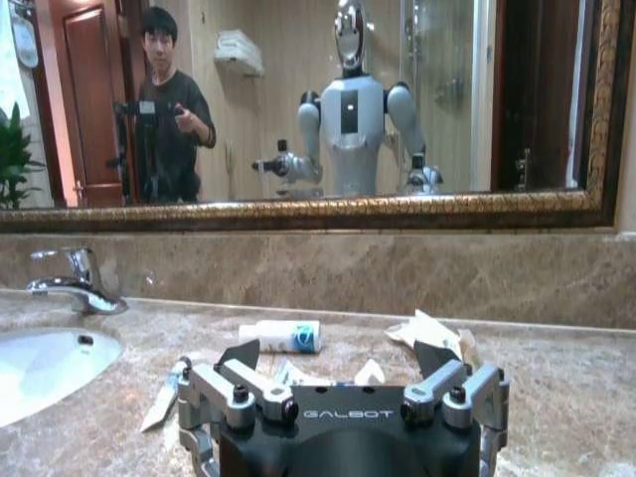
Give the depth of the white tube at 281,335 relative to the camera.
Looks like 53.5 cm.
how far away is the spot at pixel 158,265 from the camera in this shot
That's 79.1 cm.
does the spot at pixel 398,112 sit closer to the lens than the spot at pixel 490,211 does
no
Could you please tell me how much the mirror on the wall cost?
I can't tell the mirror's price from the photo.
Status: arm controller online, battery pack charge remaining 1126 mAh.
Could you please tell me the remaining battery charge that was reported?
1126 mAh
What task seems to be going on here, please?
Tidying a bathroom counter
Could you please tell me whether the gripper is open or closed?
The gripper appears to be open, with its fingers spread apart.
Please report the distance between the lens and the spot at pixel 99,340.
Close to 69.1 cm.
